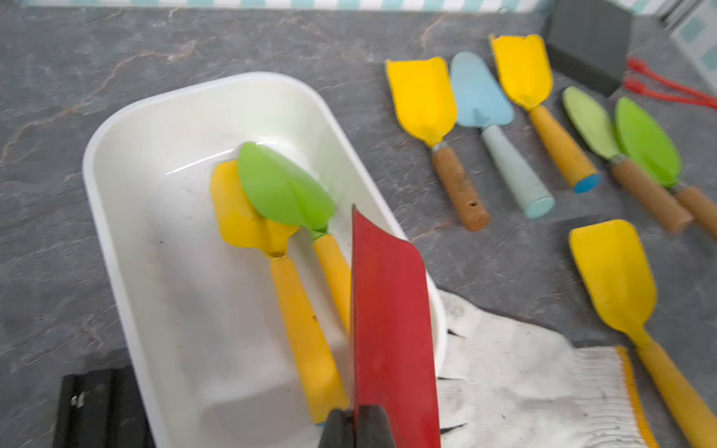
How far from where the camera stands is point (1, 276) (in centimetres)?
24.0

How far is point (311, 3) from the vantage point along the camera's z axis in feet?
1.50

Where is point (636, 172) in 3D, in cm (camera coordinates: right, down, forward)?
(28.8, -5.0, 37.6)

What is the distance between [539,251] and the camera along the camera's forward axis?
0.33 meters

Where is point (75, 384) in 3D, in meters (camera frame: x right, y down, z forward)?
(-0.166, 0.089, 0.206)

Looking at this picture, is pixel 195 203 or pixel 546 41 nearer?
pixel 195 203

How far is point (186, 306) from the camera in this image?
0.832ft

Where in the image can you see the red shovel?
(392,318)

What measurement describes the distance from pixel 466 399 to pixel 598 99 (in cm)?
39.7

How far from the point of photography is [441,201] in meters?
0.34

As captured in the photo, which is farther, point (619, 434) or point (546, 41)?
point (546, 41)

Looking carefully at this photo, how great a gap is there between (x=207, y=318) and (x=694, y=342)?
0.41 m

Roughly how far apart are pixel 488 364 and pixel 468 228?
0.10 m

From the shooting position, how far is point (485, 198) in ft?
1.14

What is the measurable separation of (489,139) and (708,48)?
1.653ft

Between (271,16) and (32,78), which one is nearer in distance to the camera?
(32,78)

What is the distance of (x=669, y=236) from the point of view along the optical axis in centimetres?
37.1

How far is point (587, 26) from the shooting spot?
0.47m

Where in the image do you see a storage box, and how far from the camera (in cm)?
[190,318], 25.0 cm
